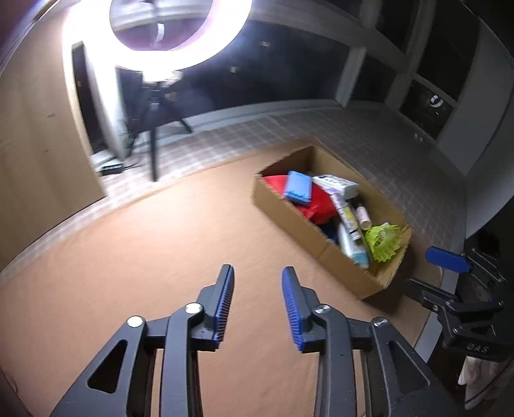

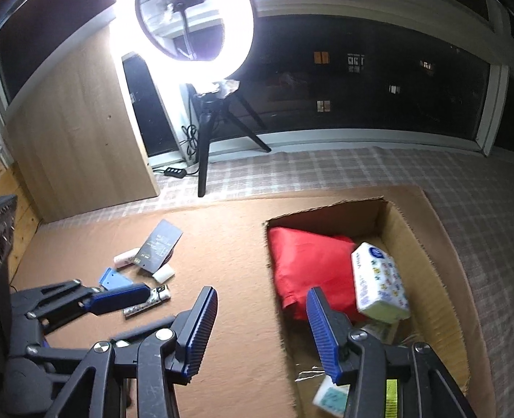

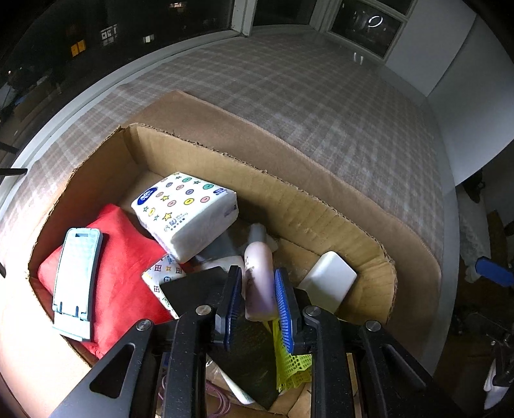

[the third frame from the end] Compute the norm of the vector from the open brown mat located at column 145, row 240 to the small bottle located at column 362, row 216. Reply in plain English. About 35.7 centimeters, straight-line.
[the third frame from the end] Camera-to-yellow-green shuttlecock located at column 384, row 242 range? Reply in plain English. 27.5 centimeters.
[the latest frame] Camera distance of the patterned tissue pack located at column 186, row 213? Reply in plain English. Its depth is about 11.3 centimeters.
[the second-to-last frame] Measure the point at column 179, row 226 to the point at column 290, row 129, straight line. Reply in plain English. My estimate is 34.4 centimeters.
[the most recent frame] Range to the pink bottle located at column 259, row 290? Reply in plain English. About 11.3 centimeters.
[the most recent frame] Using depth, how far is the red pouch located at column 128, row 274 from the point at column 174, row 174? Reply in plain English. Around 9.5 centimeters, point to point.
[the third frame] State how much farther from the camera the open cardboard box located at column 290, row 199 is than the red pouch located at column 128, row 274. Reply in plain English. The gap is 4.3 centimeters.
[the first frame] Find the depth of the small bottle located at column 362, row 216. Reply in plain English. It's roughly 29.9 centimeters from the lens.
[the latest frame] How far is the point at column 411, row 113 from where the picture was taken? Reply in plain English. Depth: 44.0 centimeters.
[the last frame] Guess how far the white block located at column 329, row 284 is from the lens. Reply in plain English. Estimated at 13.9 centimeters.
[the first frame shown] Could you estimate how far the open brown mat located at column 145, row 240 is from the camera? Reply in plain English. Estimated at 27.6 centimeters.
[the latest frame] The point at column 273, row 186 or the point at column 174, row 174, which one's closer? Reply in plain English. Pretty sure it's the point at column 273, row 186.
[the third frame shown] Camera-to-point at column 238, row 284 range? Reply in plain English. Around 10.3 centimeters.
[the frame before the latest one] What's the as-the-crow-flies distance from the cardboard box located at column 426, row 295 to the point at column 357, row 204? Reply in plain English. ~14.1 centimeters
